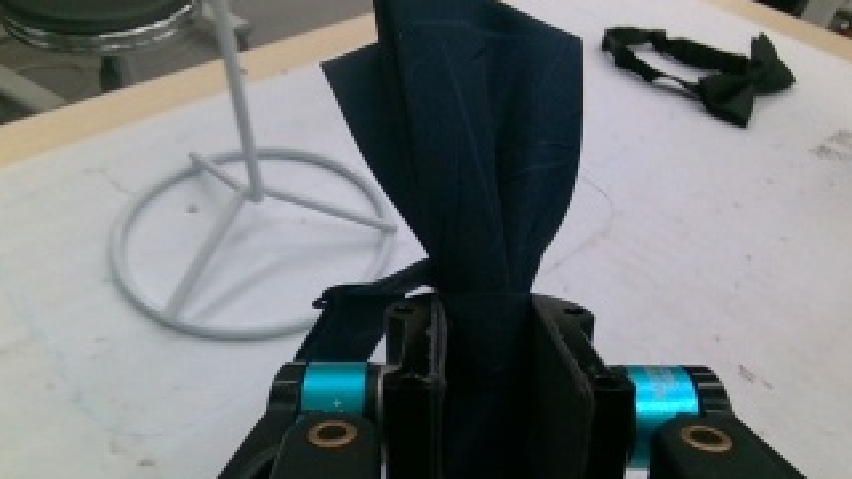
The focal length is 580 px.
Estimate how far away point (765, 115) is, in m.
0.414
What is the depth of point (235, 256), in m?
0.284
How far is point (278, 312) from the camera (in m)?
0.264
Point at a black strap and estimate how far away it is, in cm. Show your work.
Position in the image: (752, 75)
Edge pixels: (635, 73), (792, 83)
Apparent size = sqrt((792 - 635)**2 + (83 - 73)**2) = 157 px
Physical size ~ 12.2 cm
Distance = focal length * physical size / apparent size = 580 * 12.2 / 157 = 45.1 cm
